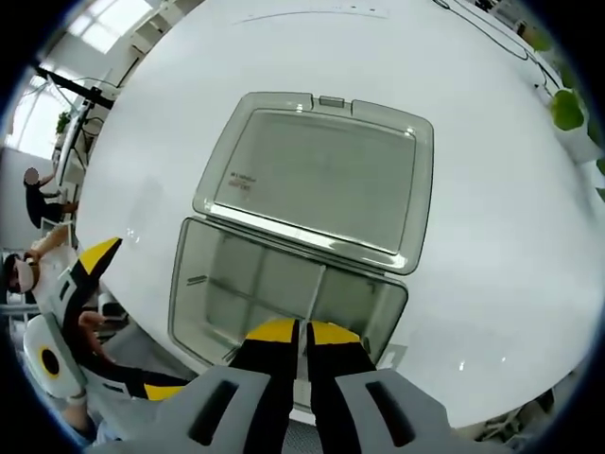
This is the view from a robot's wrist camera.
Measured point to point, the surface at (466, 268) and the surface at (205, 353) are nine inches apart.
The camera is separated from the surface at (181, 195) by eight inches.
The distance separating the surface at (329, 203) and the surface at (262, 166) is roughly two inches.
